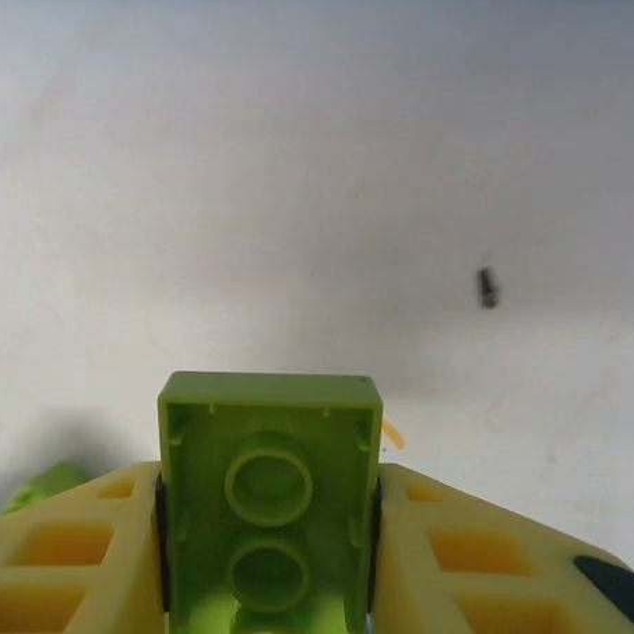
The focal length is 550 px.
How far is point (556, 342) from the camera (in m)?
0.147
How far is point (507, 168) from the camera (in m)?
0.146
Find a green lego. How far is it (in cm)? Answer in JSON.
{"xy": [271, 455], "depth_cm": 7.8}
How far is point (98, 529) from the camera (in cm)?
7.1
